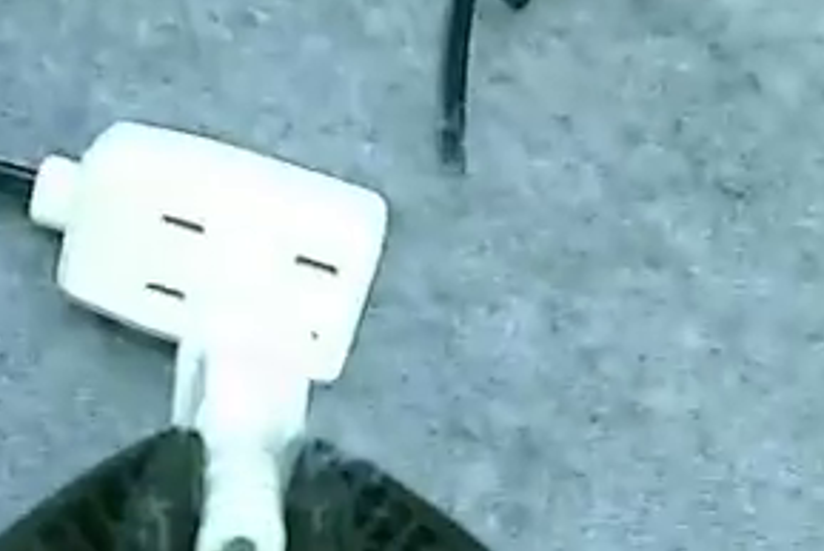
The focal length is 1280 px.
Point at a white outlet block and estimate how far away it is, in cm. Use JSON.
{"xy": [215, 232], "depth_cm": 20.5}
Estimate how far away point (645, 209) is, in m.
0.215
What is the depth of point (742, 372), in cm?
22.3
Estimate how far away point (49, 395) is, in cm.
23.3
